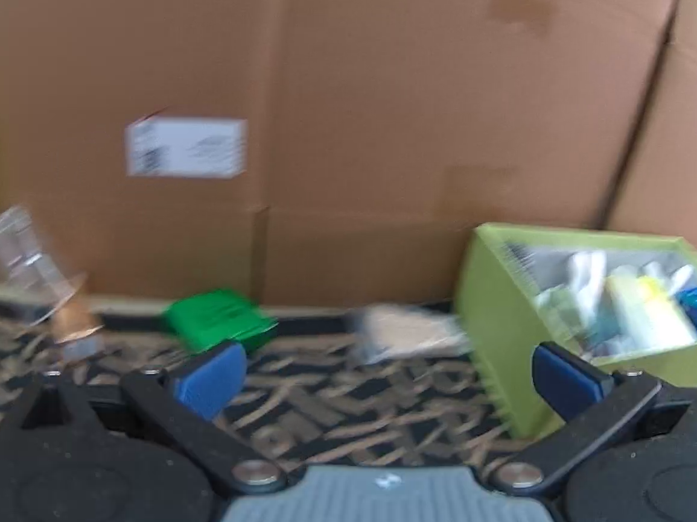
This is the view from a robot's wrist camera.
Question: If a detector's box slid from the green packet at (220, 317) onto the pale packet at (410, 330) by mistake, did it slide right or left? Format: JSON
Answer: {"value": "right"}

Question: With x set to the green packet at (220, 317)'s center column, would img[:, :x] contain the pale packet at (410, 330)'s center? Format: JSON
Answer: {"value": "no"}

